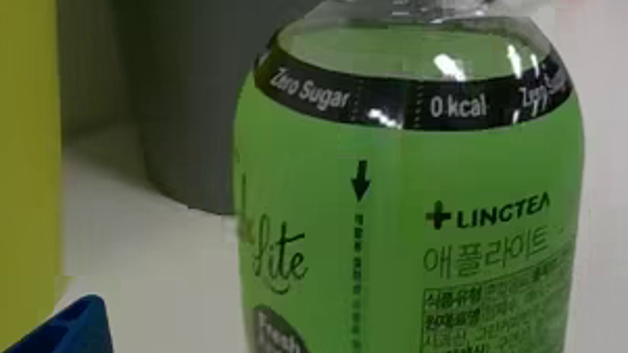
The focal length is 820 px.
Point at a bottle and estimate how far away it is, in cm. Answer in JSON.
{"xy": [405, 193], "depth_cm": 12.2}
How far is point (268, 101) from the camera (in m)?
0.132
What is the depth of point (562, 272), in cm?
14.3
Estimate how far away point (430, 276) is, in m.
0.126
